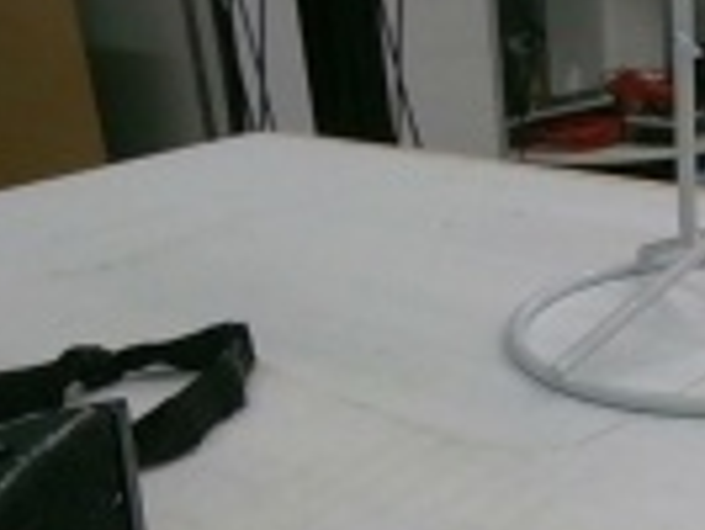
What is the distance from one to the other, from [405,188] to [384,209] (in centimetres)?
3.8

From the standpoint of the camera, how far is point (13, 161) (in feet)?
7.056

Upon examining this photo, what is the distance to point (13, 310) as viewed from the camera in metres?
0.474

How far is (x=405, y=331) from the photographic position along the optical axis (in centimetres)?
39.3

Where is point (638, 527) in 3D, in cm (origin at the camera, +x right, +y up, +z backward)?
(6.5, -5.9, -25.2)

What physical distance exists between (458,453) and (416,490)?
21 millimetres

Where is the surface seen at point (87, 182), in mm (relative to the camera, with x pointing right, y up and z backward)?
(-140, 43, -681)

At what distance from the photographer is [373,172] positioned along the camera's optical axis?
63.4 centimetres

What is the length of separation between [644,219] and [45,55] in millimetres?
1820

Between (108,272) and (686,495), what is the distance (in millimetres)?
306

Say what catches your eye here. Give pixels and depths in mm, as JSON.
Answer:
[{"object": "strap", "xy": [98, 373], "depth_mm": 367}]

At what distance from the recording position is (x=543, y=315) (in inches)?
15.33

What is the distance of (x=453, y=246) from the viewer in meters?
0.482

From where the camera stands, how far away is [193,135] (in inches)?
97.47

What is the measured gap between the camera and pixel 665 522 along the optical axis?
0.826ft
